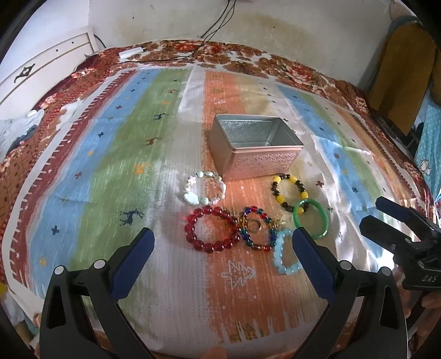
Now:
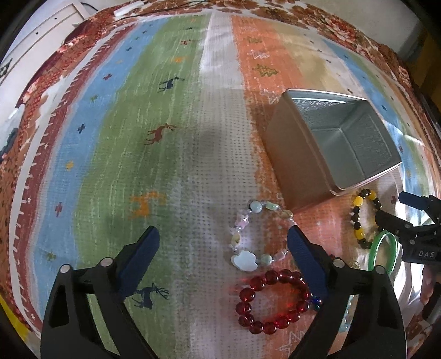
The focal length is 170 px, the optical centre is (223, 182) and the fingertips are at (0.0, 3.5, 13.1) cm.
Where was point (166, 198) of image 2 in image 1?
[152, 166]
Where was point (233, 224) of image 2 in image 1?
[187, 181]
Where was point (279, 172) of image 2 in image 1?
[216, 161]
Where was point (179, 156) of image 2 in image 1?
[161, 150]
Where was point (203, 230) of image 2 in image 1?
[170, 181]
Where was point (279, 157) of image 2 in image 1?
[214, 151]
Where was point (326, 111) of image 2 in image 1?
[250, 128]
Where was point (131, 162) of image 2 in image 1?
[135, 151]
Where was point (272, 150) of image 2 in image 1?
[213, 151]
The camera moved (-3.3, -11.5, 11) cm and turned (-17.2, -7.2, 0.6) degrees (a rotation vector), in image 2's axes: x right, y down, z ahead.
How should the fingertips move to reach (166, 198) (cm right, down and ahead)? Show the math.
In image 1: (152, 166)
Lens distortion: small
Without the rotation = (152, 166) rotated by (17.2, 7.2, -0.6) degrees = (171, 114)
Disparity in y = 114 - 198 = -84 px
Pixels from centre = 114 - 182 = -68 px
Depth = (focal length · move down - pixels from centre · move ahead) / disparity = (170 · (-11.5) - (-68) · 11) / (-84) = (-1955 - (-748)) / (-84) = -1207 / (-84) = 14.4 cm
Right of the camera ≈ -5.0 cm
Down from the camera ≈ 1.4 cm
Offset = (right, down, depth) - fingertips = (-5.0, 1.4, 14.4) - (0.0, 3.5, 13.1) = (-5.0, -2.1, 1.3) cm
Between the fingers? no
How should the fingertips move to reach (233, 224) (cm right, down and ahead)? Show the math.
In image 1: (187, 181)
Lens distortion: small
Without the rotation = (187, 181) rotated by (17.2, 7.2, -0.6) degrees = (208, 129)
Disparity in y = 129 - 224 = -95 px
Pixels from centre = 129 - 182 = -53 px
Depth = (focal length · move down - pixels from centre · move ahead) / disparity = (170 · (-11.5) - (-53) · 11) / (-95) = (-1955 - (-583)) / (-95) = -1372 / (-95) = 14.4 cm
Right of the camera = (x - centre x) · depth / focal length = (233 - 223) · 14.4 / 170 = 0.8 cm
Down from the camera = (y - centre y) · depth / focal length = (224 - 182) · 14.4 / 170 = 3.6 cm
Offset = (right, down, depth) - fingertips = (0.8, 3.6, 14.4) - (0.0, 3.5, 13.1) = (0.8, 0.1, 1.3) cm
Between the fingers? maybe
